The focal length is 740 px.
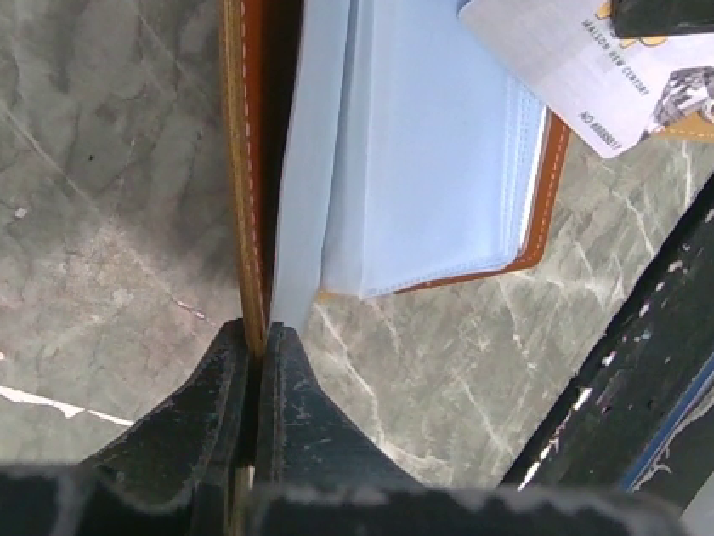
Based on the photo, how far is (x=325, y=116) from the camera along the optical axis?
0.166 m

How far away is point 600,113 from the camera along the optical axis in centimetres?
20.7

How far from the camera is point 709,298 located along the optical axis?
303 millimetres

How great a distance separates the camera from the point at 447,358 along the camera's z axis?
9.68 inches

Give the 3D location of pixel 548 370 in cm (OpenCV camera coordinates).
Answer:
(6.9, 3.7, 27.5)

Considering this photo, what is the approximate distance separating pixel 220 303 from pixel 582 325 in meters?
0.142

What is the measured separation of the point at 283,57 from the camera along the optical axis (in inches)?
6.21

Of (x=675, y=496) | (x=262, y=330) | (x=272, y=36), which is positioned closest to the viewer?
(x=262, y=330)

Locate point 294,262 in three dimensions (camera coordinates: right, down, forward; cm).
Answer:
(-1.5, -0.1, 17.0)

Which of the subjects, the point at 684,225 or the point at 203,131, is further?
the point at 684,225

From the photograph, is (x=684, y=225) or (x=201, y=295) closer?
(x=201, y=295)

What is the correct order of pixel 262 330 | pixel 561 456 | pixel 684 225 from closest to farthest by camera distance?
1. pixel 262 330
2. pixel 684 225
3. pixel 561 456

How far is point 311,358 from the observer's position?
21.7cm

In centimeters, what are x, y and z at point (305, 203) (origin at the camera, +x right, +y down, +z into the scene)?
(-1.2, -1.5, 17.0)

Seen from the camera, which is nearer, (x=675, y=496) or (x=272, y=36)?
(x=272, y=36)

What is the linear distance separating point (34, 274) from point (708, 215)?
0.237 m

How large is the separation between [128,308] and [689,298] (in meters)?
0.220

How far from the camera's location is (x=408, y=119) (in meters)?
0.181

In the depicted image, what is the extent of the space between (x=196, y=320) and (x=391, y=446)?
0.092 m

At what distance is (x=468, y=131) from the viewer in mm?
194

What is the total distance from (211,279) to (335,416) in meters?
0.102

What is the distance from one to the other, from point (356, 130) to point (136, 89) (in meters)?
0.051

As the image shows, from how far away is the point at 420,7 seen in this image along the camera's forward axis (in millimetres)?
170
